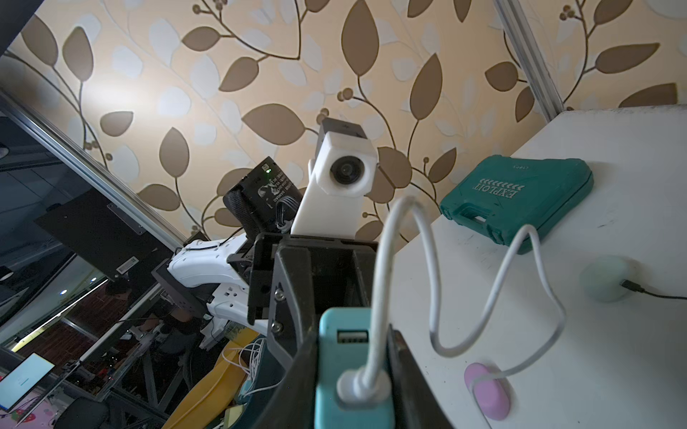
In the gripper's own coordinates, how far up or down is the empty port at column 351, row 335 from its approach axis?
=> Up: 10 millimeters.
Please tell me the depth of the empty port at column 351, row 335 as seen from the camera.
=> Approximately 88 millimeters.
